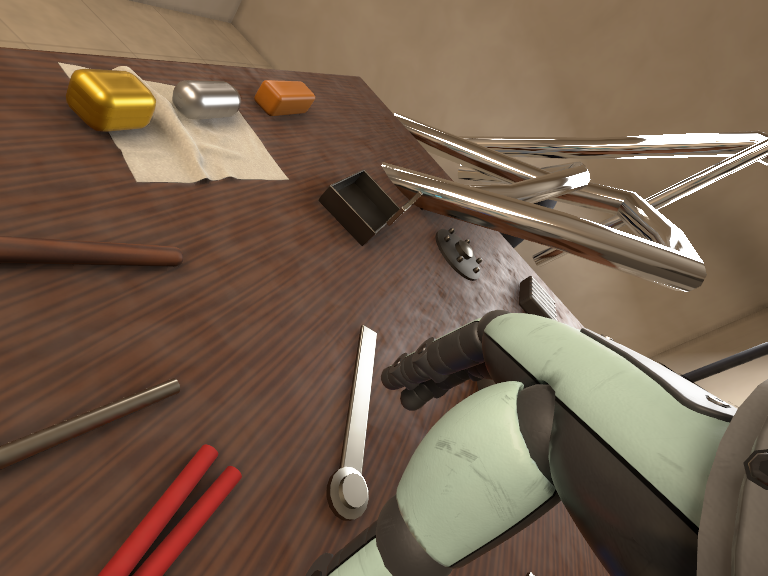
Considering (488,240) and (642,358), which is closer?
(642,358)

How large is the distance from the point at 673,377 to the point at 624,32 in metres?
2.84

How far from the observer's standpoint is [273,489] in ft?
1.29

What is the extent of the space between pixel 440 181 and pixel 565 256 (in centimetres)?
206.7

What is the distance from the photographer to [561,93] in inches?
92.22

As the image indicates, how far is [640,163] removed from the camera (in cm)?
236.8

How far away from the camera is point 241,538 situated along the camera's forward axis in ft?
1.15

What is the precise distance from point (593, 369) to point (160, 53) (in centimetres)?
263.9

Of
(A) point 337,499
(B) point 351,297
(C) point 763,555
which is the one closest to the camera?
(C) point 763,555

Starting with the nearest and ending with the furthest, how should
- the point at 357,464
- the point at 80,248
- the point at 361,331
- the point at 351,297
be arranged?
the point at 80,248
the point at 357,464
the point at 361,331
the point at 351,297

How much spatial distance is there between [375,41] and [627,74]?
5.179ft

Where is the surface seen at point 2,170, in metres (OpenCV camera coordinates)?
(-0.396, -0.122, 0.391)

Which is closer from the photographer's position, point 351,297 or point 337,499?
point 337,499

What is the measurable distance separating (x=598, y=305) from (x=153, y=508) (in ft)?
10.21

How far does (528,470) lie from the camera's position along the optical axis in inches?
2.66

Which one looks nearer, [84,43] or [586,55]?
[84,43]

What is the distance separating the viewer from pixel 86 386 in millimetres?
336

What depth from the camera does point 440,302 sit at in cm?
86.9

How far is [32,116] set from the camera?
0.45 metres

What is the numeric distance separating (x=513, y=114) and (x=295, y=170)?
2189 millimetres

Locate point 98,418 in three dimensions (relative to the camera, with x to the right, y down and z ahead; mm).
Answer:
(-239, 109, 315)

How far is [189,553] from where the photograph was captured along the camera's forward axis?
320 mm

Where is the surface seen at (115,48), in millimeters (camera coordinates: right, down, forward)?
(-1286, -1147, 1805)
